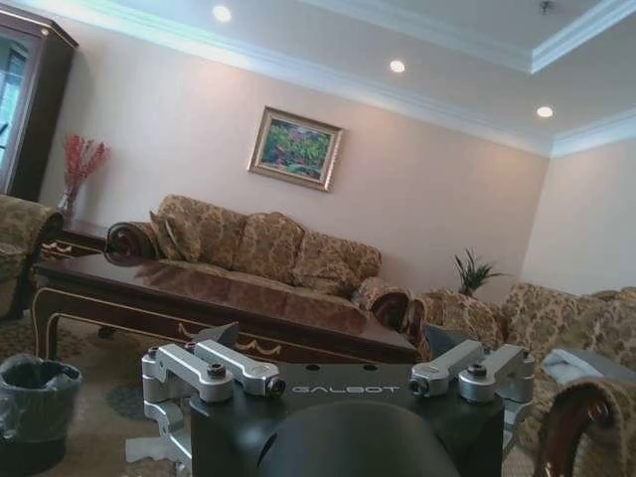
is the small black trash bin at <34, 398> closer than 0.5 m to the camera
1: No
2: Yes
1
Could you tell me how far apart the surface at <628, 255> and the small black trash bin at <34, 398> really are?
1: 0.5 m
2: 1.0 m
3: 3.7 m
4: 1.9 m
3
Give me the range from the camera to the surface at <435, 306>.
1: 1.3 m
2: 0.6 m
3: 5.9 m
4: 2.7 m
4
Need depth of the surface at <628, 255> from the camera.
1: 3.0 m
2: 1.9 m
1
